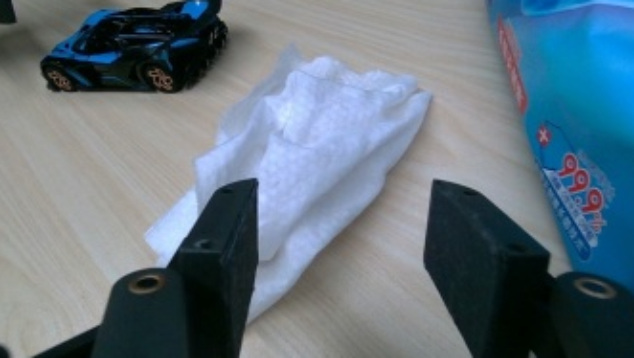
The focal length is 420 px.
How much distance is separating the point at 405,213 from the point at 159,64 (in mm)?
168

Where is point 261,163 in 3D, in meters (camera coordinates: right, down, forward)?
(-0.021, -0.006, 0.158)

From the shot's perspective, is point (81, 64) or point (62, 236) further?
point (81, 64)

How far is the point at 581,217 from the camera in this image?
0.127 metres

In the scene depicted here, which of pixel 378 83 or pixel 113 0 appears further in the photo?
pixel 113 0

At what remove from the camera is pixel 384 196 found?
17.1cm

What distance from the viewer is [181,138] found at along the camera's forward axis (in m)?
0.226

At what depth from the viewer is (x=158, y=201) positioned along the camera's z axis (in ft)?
0.648

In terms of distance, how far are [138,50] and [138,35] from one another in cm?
1.3

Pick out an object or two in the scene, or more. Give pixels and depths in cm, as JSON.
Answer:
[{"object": "pack", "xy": [615, 94], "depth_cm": 11.1}, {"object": "wipe", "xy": [318, 142], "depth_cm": 16.4}]

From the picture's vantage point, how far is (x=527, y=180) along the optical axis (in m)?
0.162

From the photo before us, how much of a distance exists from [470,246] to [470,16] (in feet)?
0.656

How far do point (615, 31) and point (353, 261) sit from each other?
106mm

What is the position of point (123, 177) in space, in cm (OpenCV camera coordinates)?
(-10.2, -0.1, 21.5)

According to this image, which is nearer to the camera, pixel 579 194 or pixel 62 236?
pixel 579 194

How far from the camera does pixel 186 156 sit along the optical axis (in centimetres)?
21.5

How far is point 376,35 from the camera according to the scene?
0.248 metres

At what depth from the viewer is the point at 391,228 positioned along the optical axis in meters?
0.161
